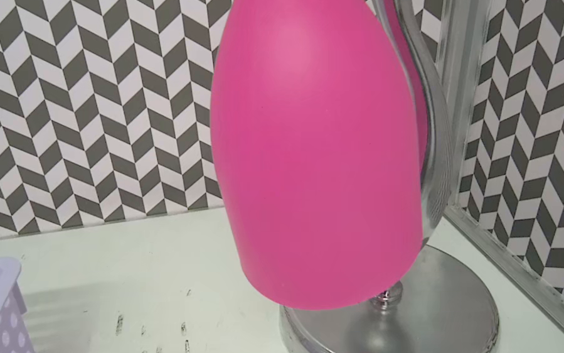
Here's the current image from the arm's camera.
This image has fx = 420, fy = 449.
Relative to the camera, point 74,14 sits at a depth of 0.396 meters.
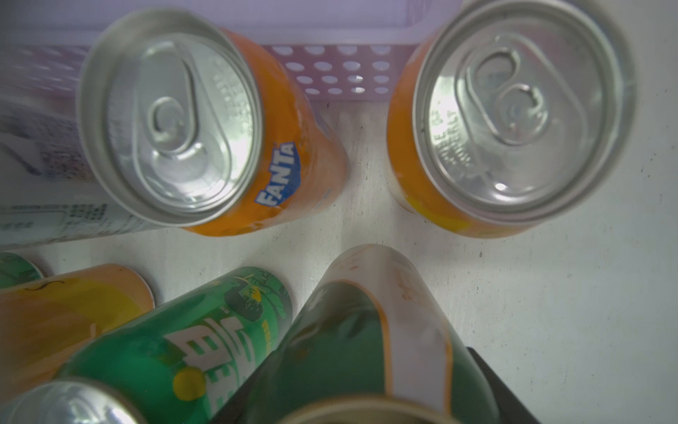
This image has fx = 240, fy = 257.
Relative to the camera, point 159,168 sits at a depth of 0.067 meters.
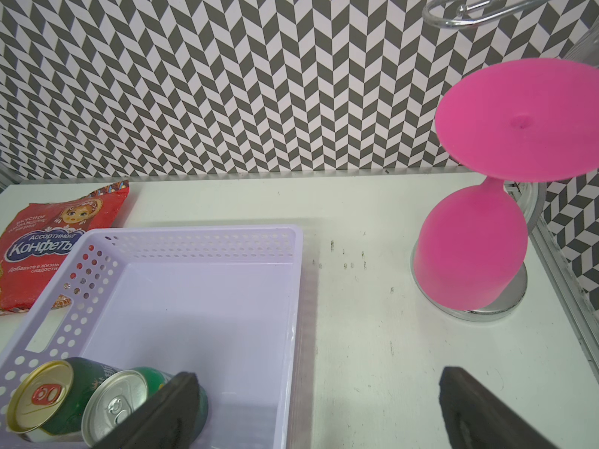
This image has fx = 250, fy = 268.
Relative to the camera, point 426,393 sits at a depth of 0.285 meters.
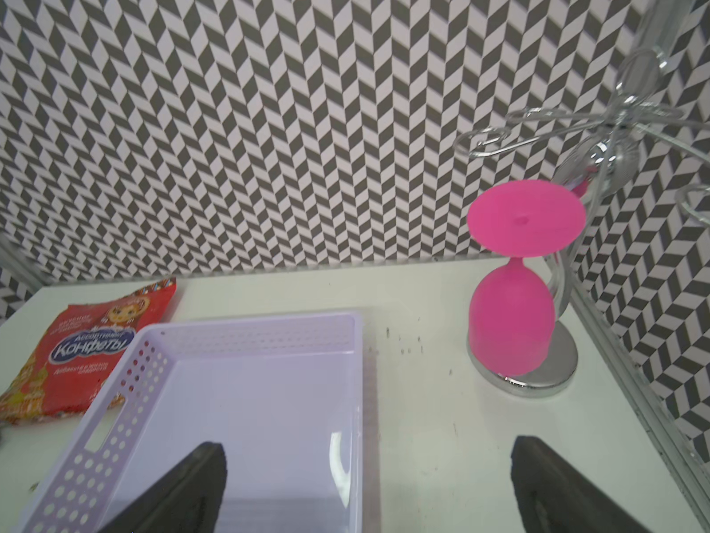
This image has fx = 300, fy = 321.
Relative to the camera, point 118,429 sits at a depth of 0.384 meters.
